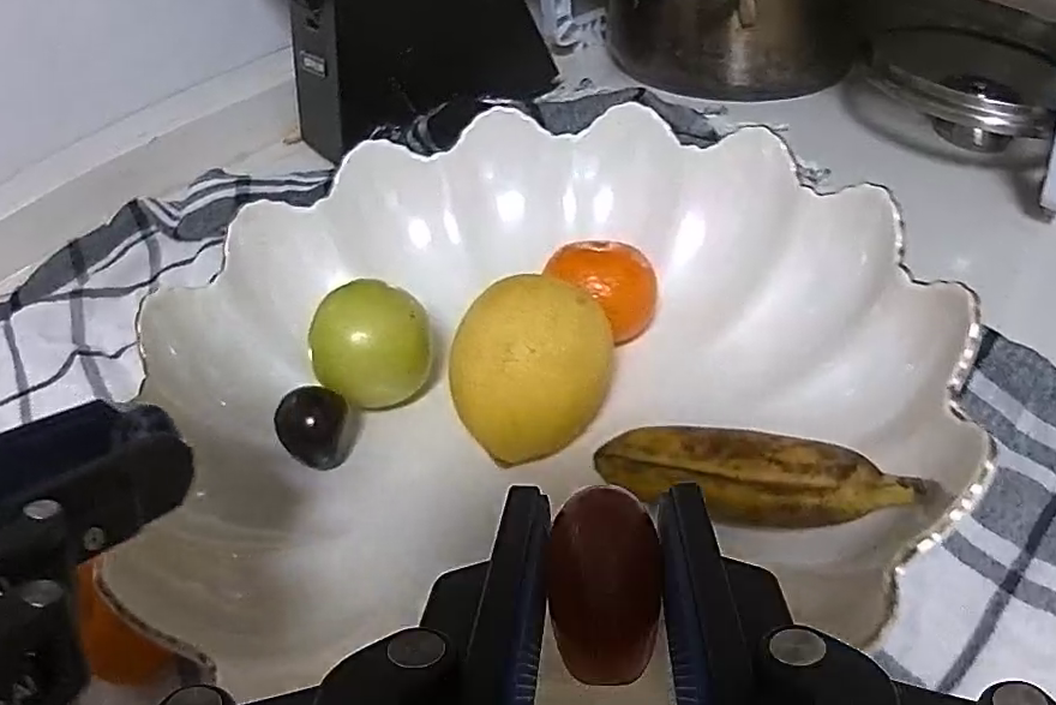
**Question:** If this photo were flipped upside down, would the lemon at (533,356) appear below the small banana at (760,481)?
**Answer:** Yes

**Question:** If a tool sweeps the lemon at (533,356) rightward in the camera image, does the lemon at (533,356) get closer to the small banana at (760,481)?
**Answer:** Yes

**Question:** In a coordinate system for this image where y increases upward, would the small banana at (760,481) get a higher y value than the lemon at (533,356)?
**Answer:** No

